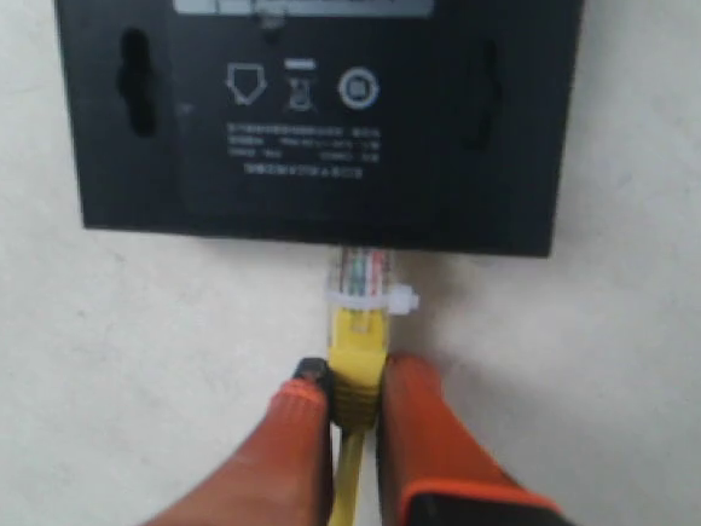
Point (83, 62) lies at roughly 0.096 metres from the camera.
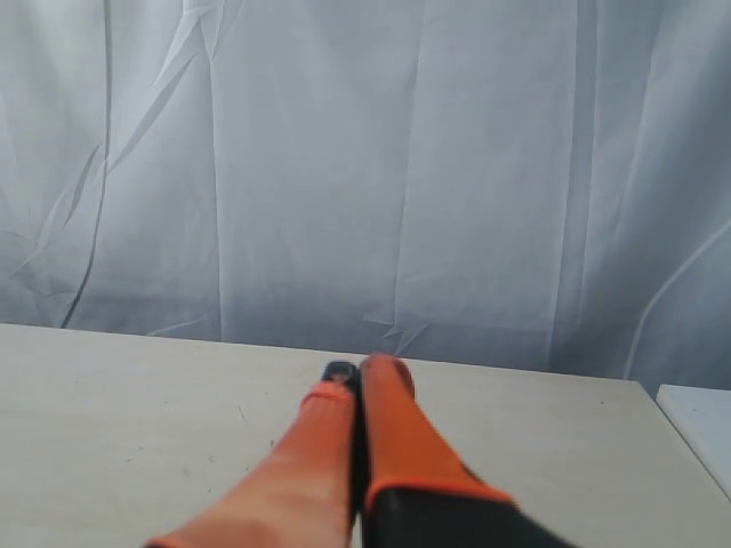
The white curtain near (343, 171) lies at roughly 0.716 metres from the camera.
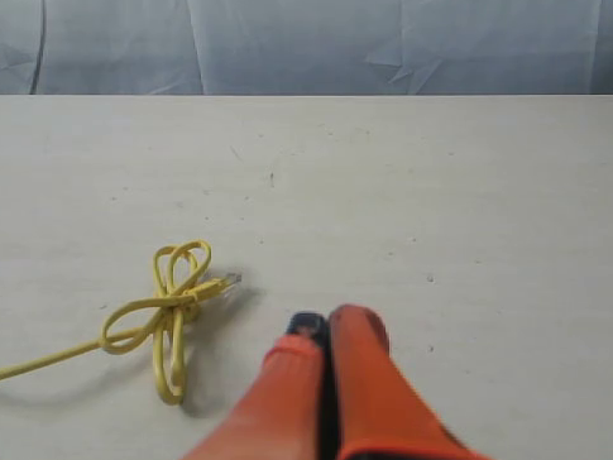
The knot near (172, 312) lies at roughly 0.375 metres from the camera.
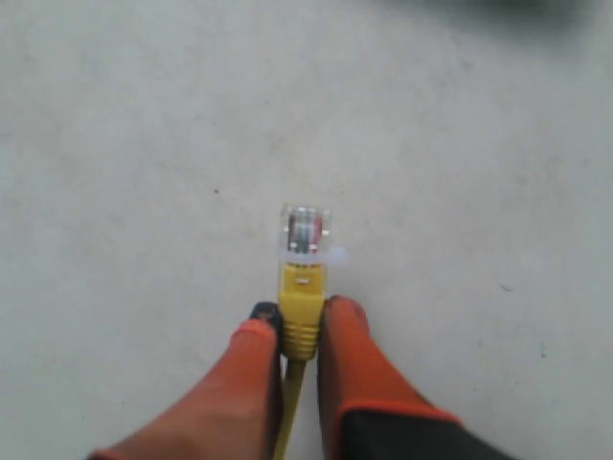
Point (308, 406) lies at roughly 0.173 metres from the camera.
